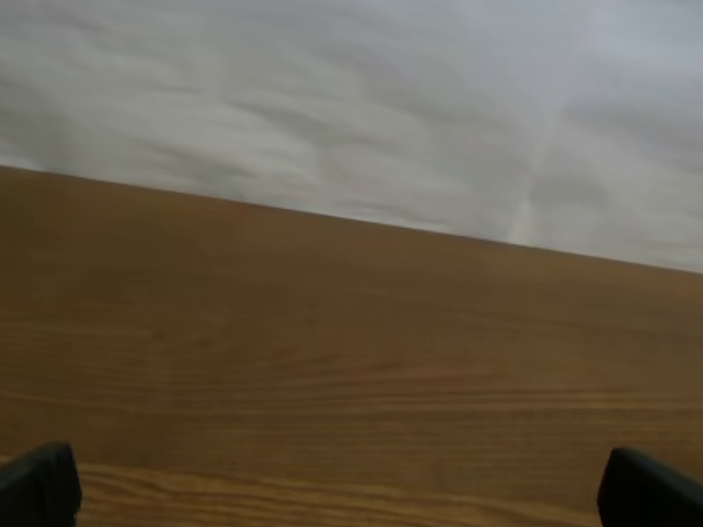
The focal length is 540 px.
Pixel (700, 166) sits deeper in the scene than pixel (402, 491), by 32.4 cm.
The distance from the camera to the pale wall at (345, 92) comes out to 58.7 cm.
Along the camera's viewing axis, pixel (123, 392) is 33.8 cm out.
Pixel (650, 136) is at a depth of 62.0 cm.
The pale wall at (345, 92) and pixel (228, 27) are 13.6 cm apart.
